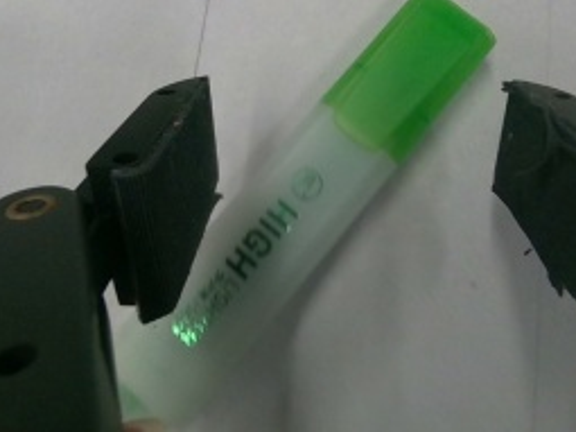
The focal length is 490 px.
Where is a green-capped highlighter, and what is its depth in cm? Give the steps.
Pixel: (281, 225)
Endpoints: (254, 177), (333, 244)
Apparent span = sqrt((333 - 254)^2 + (244 - 177)^2) = 104 px
Real span ≈ 2.4 cm
Depth = focal length * real span / apparent span = 490 * 2.4 / 104 = 11.3 cm
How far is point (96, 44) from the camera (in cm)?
13.2
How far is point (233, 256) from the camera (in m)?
0.11
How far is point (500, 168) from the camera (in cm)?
10.8
